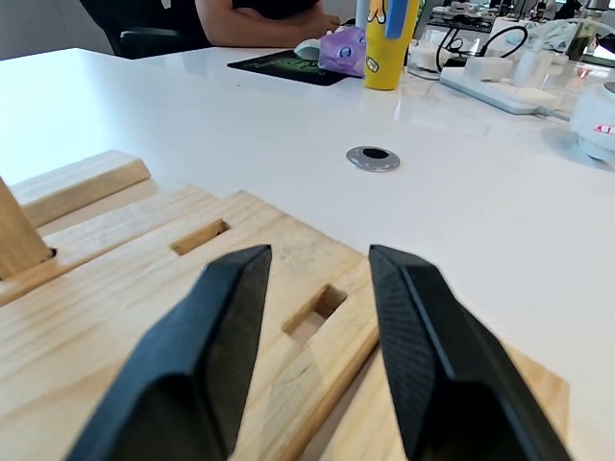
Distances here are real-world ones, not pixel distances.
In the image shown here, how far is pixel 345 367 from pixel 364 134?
0.315 metres

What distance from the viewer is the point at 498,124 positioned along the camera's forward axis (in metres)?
0.432

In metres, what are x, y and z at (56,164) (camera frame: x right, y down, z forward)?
(-0.237, -0.074, 0.269)

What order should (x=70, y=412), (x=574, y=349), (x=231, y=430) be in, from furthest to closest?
1. (x=574, y=349)
2. (x=70, y=412)
3. (x=231, y=430)

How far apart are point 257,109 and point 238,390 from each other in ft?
1.352

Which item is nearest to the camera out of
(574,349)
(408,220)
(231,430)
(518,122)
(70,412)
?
(231,430)

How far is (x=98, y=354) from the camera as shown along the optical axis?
0.379 feet

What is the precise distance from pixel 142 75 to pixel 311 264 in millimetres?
547

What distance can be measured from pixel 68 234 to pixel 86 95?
1.178 ft

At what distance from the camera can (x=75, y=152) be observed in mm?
289

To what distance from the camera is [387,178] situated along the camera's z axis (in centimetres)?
28.5

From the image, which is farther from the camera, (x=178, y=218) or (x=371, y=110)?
(x=371, y=110)

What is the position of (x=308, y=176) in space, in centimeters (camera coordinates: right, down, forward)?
(-0.3, -6.6, 28.0)

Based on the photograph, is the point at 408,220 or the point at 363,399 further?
the point at 408,220

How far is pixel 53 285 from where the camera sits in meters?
0.139

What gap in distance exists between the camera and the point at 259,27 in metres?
0.775

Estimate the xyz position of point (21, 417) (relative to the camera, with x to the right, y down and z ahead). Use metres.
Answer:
(-0.099, 0.059, 0.097)

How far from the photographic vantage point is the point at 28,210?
196mm

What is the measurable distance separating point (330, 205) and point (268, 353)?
15.2 cm

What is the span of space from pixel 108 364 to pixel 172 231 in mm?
82

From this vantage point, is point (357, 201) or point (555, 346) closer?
point (555, 346)

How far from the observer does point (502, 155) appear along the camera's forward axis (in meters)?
0.339

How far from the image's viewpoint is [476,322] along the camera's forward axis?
2.51 inches
